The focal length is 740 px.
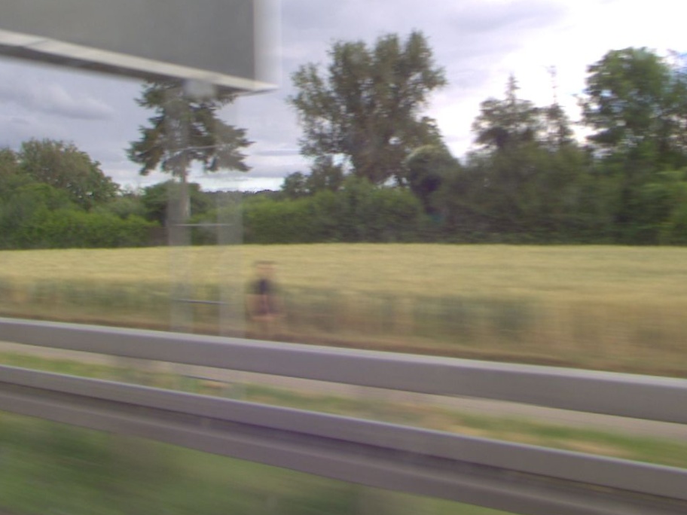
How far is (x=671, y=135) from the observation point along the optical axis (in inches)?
1712

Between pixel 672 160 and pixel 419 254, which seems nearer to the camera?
pixel 419 254

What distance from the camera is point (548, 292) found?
50.0 ft

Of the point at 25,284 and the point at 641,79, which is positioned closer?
the point at 25,284

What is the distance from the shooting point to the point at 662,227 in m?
31.5

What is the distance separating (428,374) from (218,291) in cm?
750

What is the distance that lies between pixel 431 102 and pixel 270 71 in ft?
152

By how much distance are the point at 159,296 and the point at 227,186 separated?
33.2ft

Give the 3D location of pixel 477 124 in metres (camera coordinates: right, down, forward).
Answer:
(8.30, -7.90, 45.22)

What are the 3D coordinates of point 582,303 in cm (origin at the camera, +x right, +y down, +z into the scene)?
(443, 83, 1351)

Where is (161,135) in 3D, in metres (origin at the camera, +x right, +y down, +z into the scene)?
(-12.29, -7.94, 50.61)

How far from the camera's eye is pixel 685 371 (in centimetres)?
1116

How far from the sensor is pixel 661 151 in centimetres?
4336

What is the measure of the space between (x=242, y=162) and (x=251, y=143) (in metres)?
1.45

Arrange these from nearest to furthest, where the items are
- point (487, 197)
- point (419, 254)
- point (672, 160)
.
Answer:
point (419, 254) → point (487, 197) → point (672, 160)

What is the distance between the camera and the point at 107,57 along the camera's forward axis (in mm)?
7591

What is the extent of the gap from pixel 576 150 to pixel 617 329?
24.1 metres

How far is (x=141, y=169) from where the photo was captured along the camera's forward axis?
4922cm

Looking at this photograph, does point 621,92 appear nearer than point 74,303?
No

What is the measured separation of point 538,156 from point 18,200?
41553mm

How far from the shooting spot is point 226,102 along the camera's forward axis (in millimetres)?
9677

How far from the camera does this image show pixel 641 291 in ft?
46.9

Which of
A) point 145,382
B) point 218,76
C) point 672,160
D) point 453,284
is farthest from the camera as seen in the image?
point 672,160
